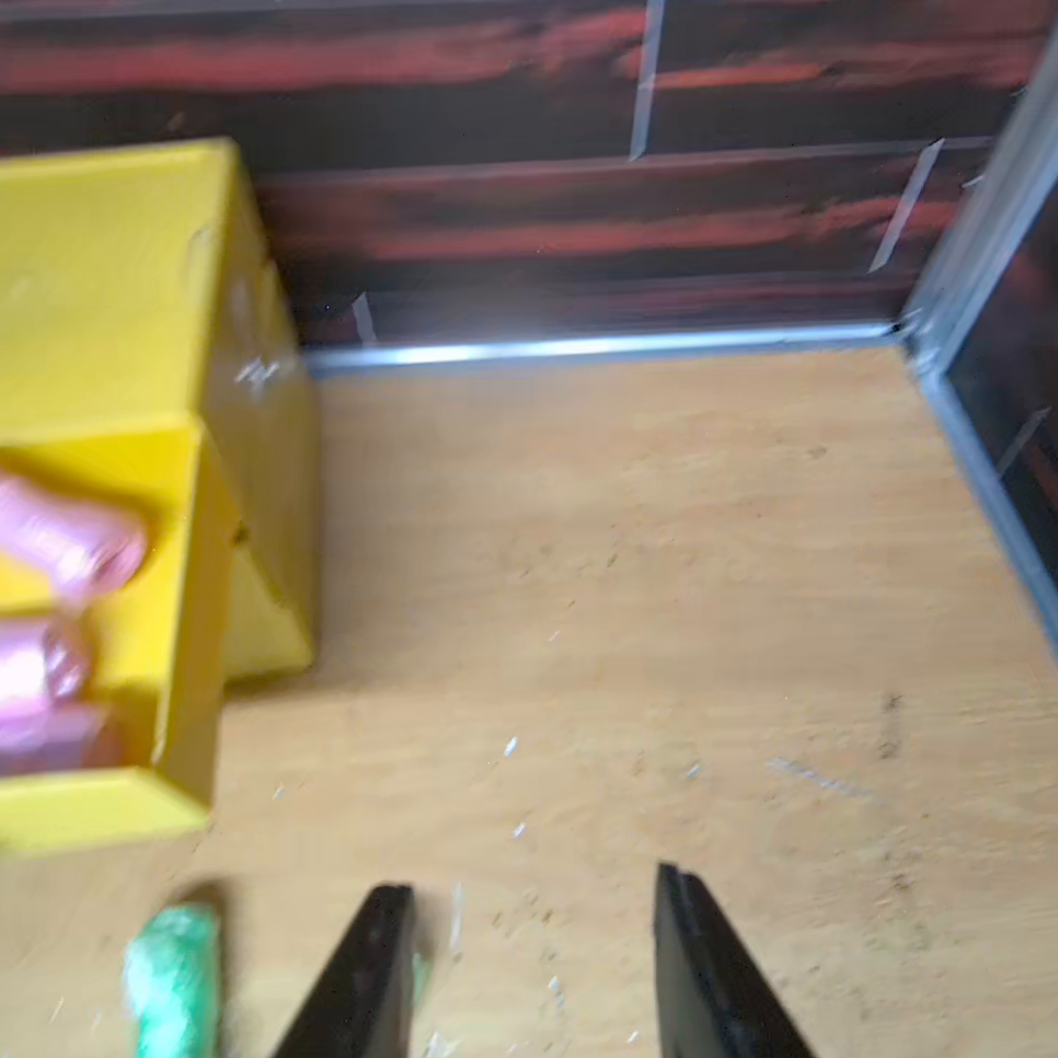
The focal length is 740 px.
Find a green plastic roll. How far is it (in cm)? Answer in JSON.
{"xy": [170, 959], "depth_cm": 35.7}
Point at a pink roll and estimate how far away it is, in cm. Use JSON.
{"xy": [82, 540], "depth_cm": 31.4}
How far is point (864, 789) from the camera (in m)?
0.433
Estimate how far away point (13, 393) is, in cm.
31.5
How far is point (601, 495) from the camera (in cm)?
55.8
